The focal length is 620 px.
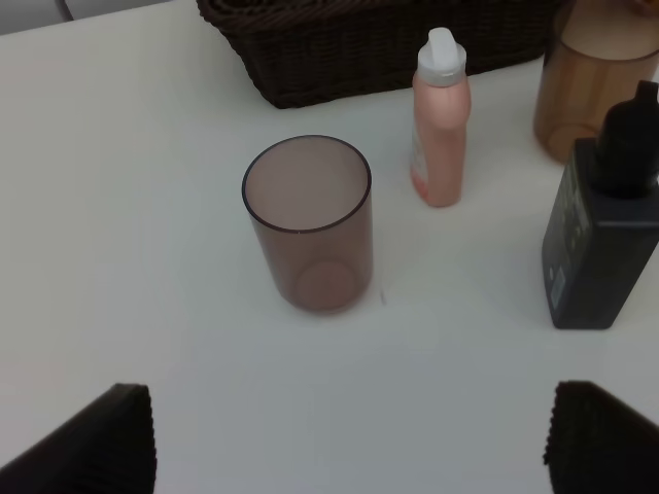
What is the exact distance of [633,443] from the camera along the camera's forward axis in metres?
0.089

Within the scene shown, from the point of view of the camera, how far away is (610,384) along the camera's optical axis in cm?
35.1

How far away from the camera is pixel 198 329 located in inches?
15.49

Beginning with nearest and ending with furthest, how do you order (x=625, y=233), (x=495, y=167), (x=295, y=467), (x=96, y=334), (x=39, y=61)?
(x=625, y=233) → (x=295, y=467) → (x=96, y=334) → (x=495, y=167) → (x=39, y=61)

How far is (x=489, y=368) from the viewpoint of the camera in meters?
0.362

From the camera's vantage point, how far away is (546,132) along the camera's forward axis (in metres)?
0.437

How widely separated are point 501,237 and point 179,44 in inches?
13.28

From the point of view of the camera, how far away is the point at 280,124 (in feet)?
1.624

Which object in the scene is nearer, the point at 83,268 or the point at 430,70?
the point at 430,70

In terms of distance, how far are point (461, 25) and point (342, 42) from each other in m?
0.089

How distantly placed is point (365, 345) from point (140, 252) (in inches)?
6.70

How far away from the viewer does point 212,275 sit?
41.6 centimetres

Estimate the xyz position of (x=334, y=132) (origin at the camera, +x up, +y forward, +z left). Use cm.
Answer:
(8.7, 48.5, -0.4)

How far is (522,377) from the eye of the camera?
35.8cm

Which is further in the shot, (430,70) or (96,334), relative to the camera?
(96,334)

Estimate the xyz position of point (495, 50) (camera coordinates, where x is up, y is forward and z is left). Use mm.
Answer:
(150, 488, -129)

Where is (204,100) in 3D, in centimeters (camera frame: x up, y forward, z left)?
(11.9, 51.8, 10.3)

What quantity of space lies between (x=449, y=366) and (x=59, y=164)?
333mm

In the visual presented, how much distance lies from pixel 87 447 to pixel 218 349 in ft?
0.984

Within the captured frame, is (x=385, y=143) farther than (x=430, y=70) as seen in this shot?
Yes

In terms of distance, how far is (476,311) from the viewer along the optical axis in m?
0.385

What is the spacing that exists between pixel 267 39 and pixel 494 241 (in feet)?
0.674

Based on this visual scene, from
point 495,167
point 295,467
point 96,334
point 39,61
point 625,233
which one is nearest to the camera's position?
point 625,233
